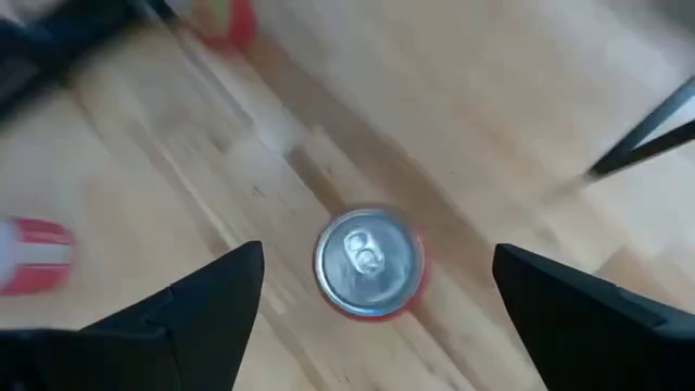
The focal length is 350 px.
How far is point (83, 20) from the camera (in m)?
0.366
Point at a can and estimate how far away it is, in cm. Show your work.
Pixel: (367, 251)
Edge pixels: (369, 207), (369, 319)
Size in the image = 319 − 207 = 112 px
Physical size ≈ 5.9 cm
Depth = focal length × physical size / size in the image = 350 × 5.9 / 112 = 18.4 cm
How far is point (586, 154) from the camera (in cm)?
30.4
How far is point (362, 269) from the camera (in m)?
0.188
